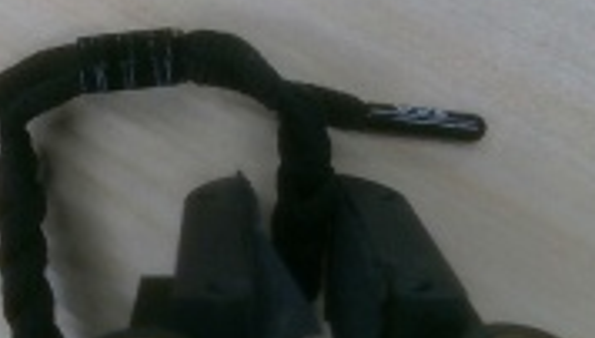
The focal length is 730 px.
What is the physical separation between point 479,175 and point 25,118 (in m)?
0.07

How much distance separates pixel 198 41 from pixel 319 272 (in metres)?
0.04

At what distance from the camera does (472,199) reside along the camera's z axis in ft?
0.38

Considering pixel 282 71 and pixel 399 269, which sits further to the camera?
pixel 282 71

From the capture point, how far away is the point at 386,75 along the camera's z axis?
0.11 metres

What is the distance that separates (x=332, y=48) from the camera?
11.1cm

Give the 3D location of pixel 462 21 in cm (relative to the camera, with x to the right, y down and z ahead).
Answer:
(2.4, -2.2, 11.0)

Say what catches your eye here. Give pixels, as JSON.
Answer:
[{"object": "black cord", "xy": [138, 65]}]

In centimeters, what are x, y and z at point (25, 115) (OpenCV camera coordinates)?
(-3.8, -0.7, 9.8)

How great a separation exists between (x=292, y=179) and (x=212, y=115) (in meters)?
0.03

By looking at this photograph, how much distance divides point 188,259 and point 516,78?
60 mm

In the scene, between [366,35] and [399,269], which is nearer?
[399,269]

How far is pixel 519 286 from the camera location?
117mm

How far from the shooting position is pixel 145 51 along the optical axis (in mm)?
98

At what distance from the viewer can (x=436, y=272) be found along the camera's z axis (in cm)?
7.7

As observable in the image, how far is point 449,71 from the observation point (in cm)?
11.1

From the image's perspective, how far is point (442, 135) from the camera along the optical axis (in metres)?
0.11
